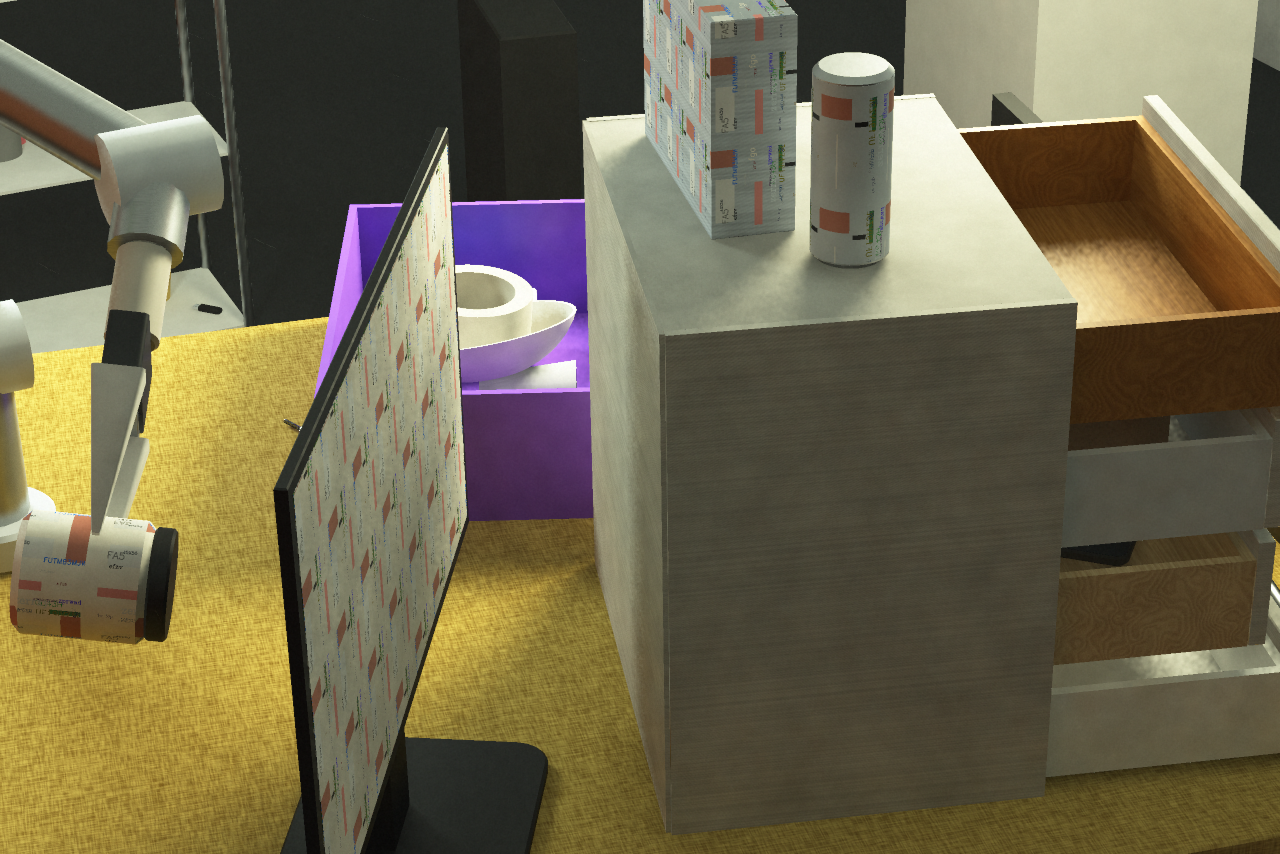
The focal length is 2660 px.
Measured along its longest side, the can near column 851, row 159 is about 0.14 m.
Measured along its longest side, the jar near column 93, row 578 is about 0.11 m.
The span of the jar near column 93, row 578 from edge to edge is 0.07 m.
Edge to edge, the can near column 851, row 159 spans 0.05 m.
